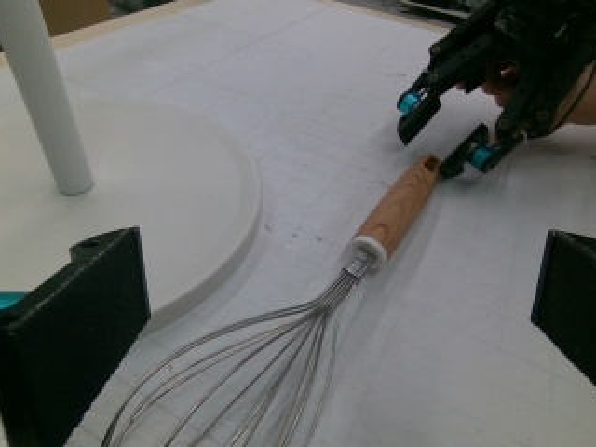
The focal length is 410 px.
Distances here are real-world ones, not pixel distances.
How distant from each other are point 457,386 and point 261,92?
287 millimetres

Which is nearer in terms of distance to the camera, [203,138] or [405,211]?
[405,211]

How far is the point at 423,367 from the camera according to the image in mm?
179

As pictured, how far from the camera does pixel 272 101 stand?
13.97 inches

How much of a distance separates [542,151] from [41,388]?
385 mm

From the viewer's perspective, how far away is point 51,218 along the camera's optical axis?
205mm

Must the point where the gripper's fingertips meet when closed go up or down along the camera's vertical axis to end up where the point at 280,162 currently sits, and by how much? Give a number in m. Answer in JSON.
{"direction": "up", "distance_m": 0.050}

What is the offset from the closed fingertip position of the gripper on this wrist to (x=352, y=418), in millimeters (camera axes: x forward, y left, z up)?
(46, -12, -69)

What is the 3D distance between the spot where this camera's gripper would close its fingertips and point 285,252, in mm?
109

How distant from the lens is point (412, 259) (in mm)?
229

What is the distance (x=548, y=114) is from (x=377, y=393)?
0.20m

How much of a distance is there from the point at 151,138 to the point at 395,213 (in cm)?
16.7

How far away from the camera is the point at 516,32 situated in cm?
26.6

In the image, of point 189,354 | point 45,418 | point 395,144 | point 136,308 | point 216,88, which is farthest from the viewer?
point 216,88

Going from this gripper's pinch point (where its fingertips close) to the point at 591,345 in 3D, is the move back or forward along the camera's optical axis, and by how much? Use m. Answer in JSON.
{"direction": "back", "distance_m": 0.036}

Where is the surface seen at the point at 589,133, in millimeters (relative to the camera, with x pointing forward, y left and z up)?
(376, -274, 85)

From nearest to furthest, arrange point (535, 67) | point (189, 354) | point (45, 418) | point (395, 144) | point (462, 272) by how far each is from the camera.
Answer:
point (45, 418), point (189, 354), point (462, 272), point (535, 67), point (395, 144)

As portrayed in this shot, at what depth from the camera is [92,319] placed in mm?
73

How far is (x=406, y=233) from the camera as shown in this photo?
23.3 cm

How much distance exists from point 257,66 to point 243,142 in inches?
5.80

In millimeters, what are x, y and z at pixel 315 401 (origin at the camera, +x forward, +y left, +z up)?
(162, -7, -72)

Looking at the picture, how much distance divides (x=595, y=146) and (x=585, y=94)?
0.11 m

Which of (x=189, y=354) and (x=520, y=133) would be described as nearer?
(x=189, y=354)

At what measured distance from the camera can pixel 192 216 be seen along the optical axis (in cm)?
21.9

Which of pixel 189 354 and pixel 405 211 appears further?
pixel 405 211

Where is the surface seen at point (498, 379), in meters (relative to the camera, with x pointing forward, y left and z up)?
(0.179, -0.089, -0.069)

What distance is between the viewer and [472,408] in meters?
0.17
